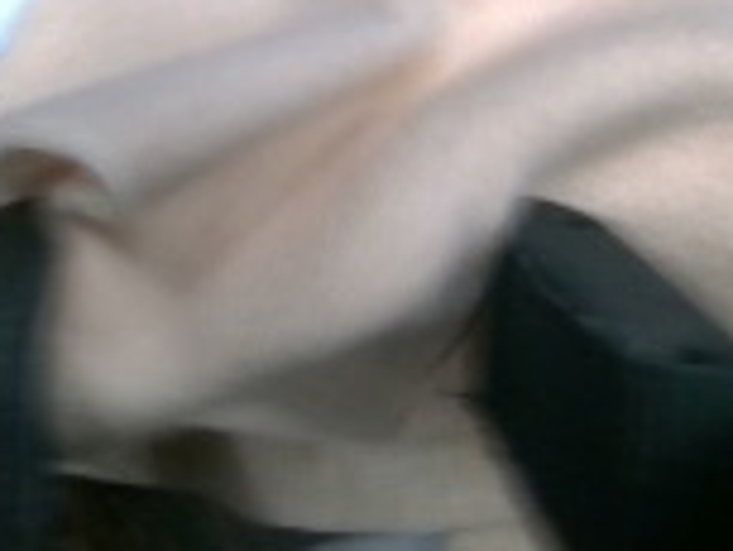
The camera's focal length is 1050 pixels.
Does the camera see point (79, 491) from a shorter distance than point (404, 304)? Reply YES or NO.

NO.

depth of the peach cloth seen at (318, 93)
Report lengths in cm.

9.0 centimetres.

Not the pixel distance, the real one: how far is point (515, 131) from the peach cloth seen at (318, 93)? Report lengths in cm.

My estimate is 1.7 centimetres.

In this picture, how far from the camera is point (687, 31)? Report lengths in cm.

9.3 centimetres or so.

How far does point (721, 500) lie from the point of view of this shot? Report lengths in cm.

7.7 centimetres, roughly.

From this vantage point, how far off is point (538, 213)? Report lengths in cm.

About 9.5 centimetres from the camera.

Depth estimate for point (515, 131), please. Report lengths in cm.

I'd say 9.2 centimetres.

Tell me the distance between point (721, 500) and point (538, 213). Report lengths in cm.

Close to 2.9 centimetres.

